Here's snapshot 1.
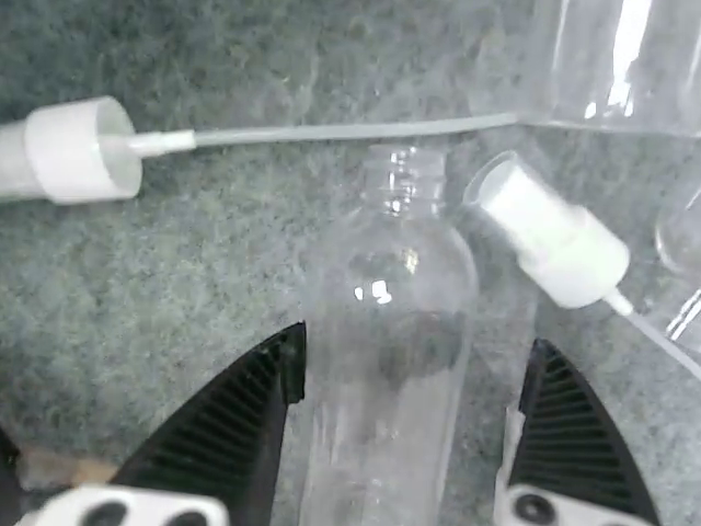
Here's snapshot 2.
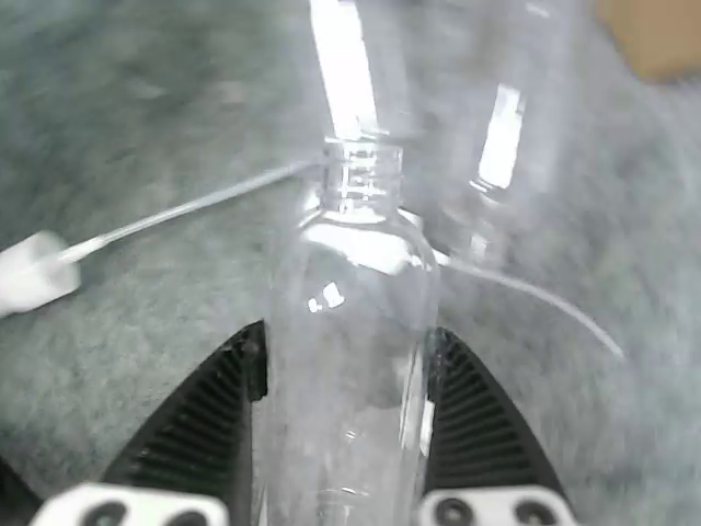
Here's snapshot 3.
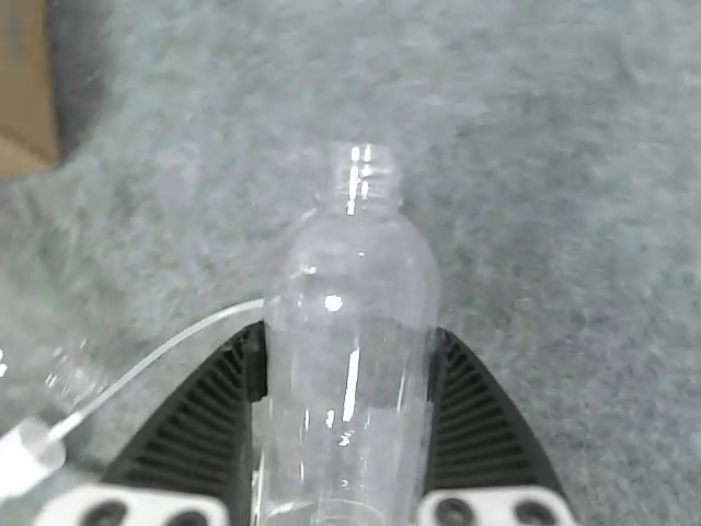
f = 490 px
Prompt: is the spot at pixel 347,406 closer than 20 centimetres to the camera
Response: yes

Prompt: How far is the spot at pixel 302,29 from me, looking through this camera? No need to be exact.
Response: Depth: 23 centimetres.

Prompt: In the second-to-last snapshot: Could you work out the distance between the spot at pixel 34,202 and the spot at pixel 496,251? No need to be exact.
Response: Straight line: 18 centimetres.

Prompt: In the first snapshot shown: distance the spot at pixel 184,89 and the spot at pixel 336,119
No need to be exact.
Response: Close to 4 centimetres.

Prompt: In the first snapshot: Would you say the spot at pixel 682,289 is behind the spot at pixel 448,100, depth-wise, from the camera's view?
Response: yes

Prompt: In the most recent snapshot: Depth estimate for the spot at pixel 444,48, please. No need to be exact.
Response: The spot at pixel 444,48 sits about 23 centimetres away.

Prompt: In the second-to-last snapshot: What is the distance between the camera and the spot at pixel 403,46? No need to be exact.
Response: 19 centimetres or so.

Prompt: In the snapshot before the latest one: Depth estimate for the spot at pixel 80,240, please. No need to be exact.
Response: Roughly 18 centimetres.

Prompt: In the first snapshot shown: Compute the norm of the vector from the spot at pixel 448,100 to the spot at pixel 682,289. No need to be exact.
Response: 10 centimetres or so.

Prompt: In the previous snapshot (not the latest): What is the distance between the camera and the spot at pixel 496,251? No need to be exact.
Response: I'd say 20 centimetres.

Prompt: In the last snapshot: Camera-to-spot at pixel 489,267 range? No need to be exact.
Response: Looks like 22 centimetres.

